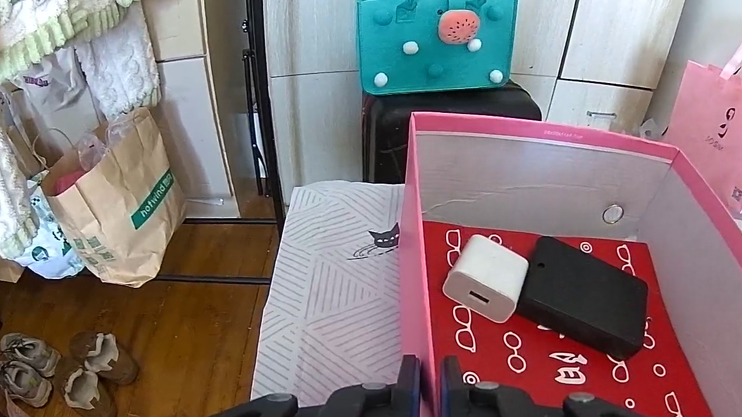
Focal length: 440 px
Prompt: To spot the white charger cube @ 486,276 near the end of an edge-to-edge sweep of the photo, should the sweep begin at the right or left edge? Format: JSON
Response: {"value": "left"}

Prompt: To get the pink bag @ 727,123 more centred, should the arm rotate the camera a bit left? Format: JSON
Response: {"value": "no"}

